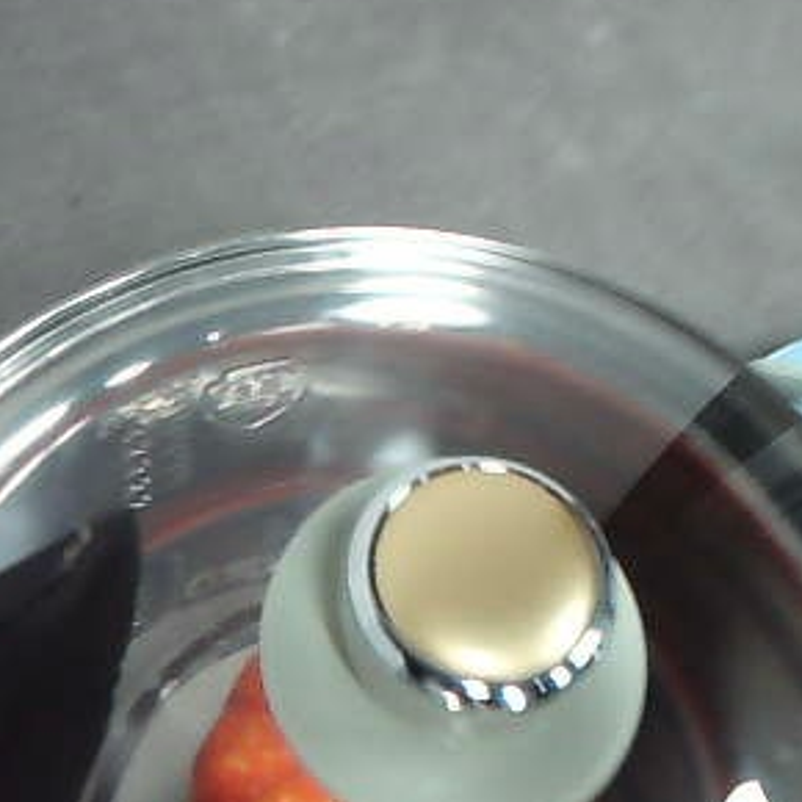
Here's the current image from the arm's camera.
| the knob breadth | 4.0 centimeters |
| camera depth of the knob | 20.2 centimeters |
